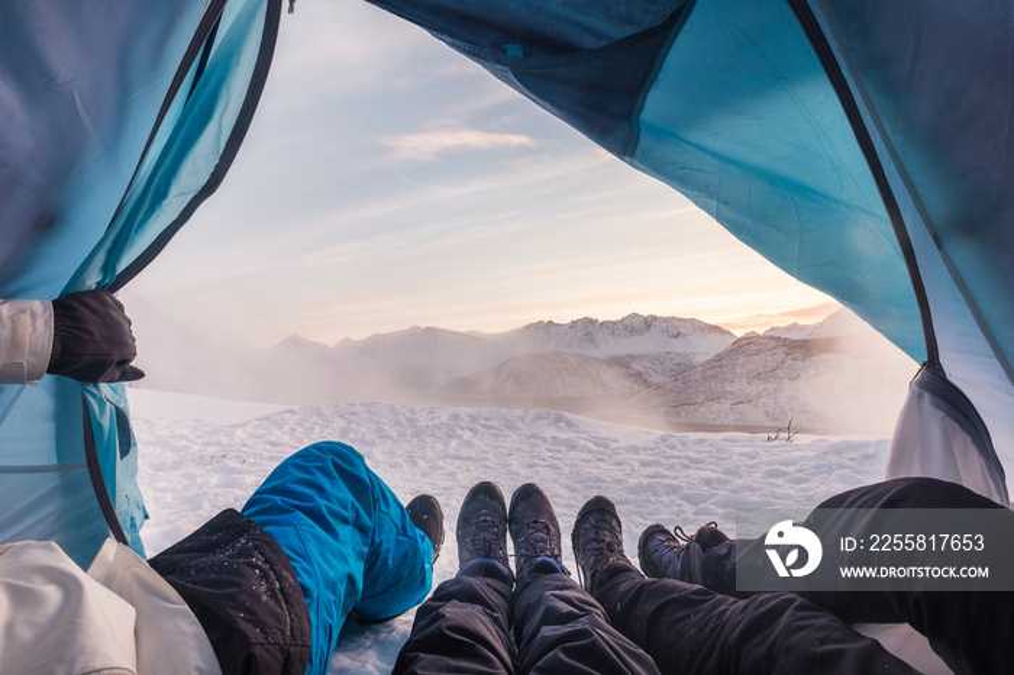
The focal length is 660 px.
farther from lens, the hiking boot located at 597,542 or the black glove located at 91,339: The hiking boot.
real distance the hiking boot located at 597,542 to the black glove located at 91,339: 90 centimeters.
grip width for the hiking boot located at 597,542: 10 centimeters.
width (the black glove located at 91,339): 12 centimeters.
